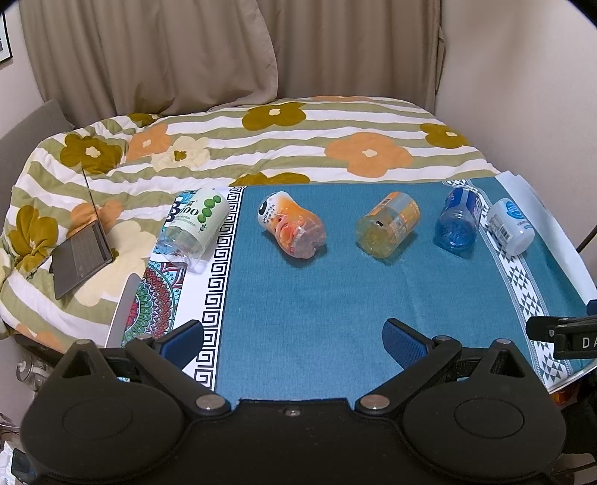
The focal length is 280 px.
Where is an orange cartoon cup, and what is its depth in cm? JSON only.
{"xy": [297, 230], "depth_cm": 32.9}
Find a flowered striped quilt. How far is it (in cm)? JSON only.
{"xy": [137, 160], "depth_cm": 97.3}
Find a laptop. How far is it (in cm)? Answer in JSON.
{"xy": [84, 253], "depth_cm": 65.4}
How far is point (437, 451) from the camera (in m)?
0.040
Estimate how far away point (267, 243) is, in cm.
39.1
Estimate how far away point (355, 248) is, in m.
0.378
